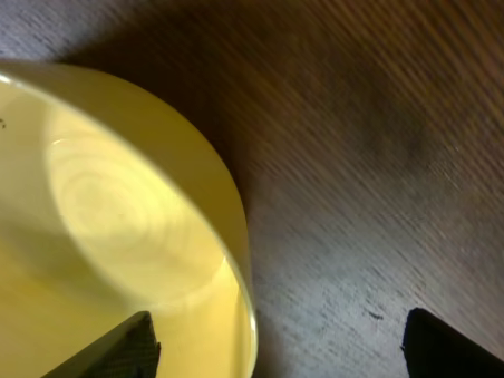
Q1. What distance is the yellow bowl at 86,221 from the robot's fingertips, in centimeters? Answer in JSON.
A1. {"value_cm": 8.1}

